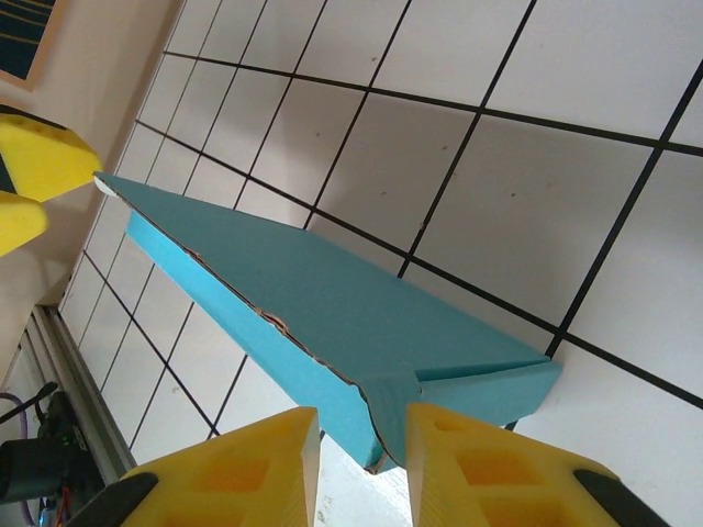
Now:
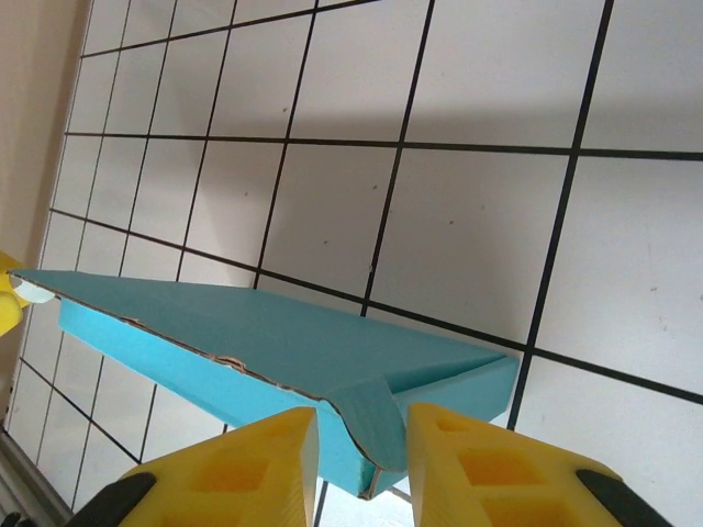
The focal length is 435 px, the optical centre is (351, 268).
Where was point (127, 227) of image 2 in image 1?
[201, 148]
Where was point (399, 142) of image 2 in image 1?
[479, 107]
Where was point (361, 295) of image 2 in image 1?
[406, 250]
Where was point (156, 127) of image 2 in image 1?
[247, 58]
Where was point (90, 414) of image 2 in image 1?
[132, 312]
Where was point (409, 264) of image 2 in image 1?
[460, 228]
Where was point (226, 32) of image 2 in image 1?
out of view
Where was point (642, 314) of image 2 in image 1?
[689, 321]
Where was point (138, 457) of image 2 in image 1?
[166, 359]
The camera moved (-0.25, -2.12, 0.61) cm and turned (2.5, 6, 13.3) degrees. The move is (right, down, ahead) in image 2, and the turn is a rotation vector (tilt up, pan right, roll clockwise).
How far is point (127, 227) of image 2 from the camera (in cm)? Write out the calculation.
Same point in image 1: (201, 148)
Lens distortion: small
With the camera's turn undone = (201, 148) rotated by (-2.5, -6, -13.3) degrees = (127, 207)
Disparity in y = 207 - 227 = -20 px
Pixels from centre = 207 - 268 = -61 px
Depth = (focal length * move down - pixels from centre * move ahead) / disparity = (435 * (-2.12) - (-61) * 0.61) / (-20) = (-922.2 - (-37.21)) / (-20) = -884.99 / (-20) = 44.2 cm
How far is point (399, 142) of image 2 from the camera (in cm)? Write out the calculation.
Same point in image 1: (479, 107)
Lens distortion: small
With the camera's turn undone = (479, 107) rotated by (-2.5, -6, -13.3) degrees = (393, 112)
Disparity in y = 112 - 142 = -30 px
Pixels from centre = 112 - 268 = -156 px
Depth = (focal length * move down - pixels from centre * move ahead) / disparity = (435 * (-2.12) - (-156) * 0.61) / (-30) = (-922.2 - (-95.16)) / (-30) = -827.04 / (-30) = 27.6 cm
